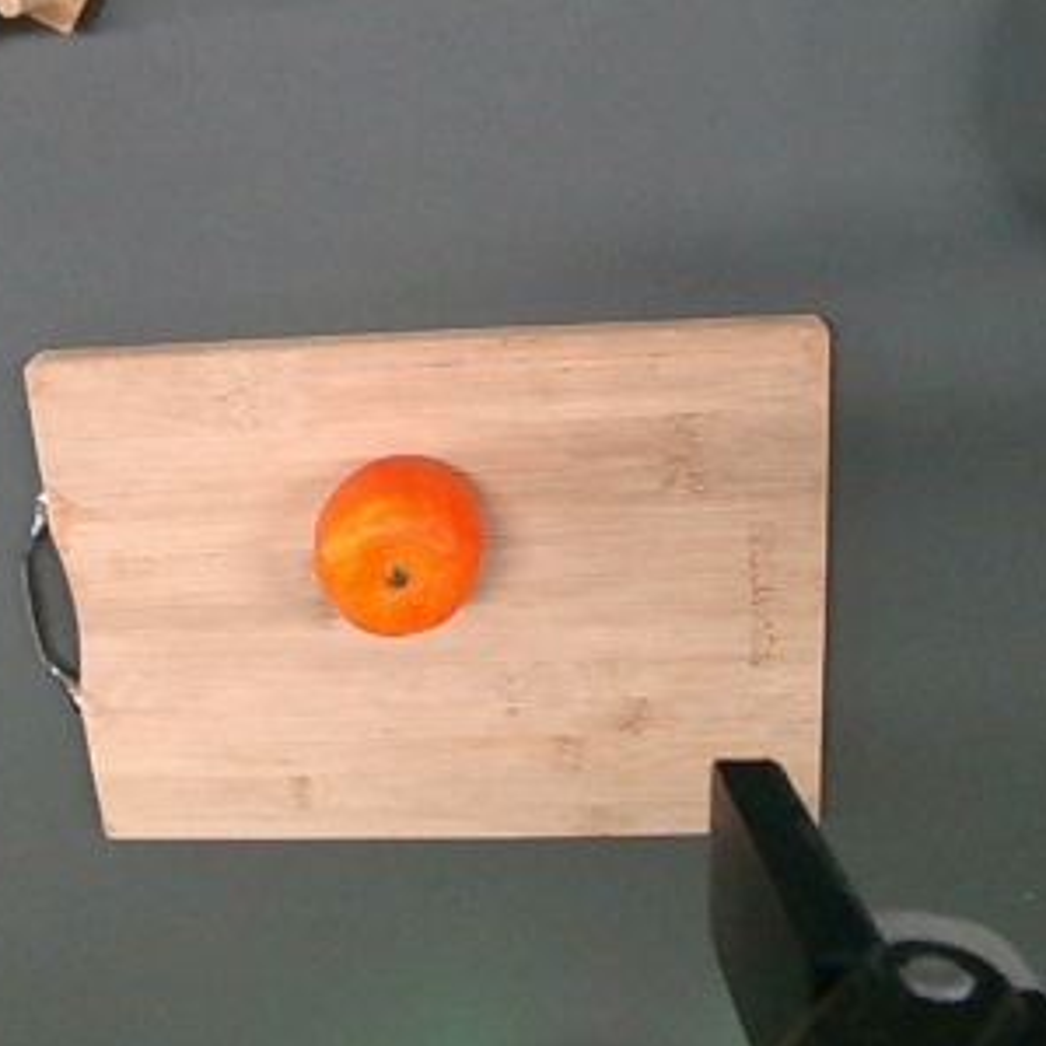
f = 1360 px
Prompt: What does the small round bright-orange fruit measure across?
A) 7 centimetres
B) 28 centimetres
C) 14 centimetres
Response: A

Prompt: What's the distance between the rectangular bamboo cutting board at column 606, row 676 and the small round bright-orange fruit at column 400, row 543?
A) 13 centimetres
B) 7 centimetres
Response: A

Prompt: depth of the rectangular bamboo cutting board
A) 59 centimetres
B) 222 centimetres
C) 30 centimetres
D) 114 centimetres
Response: A

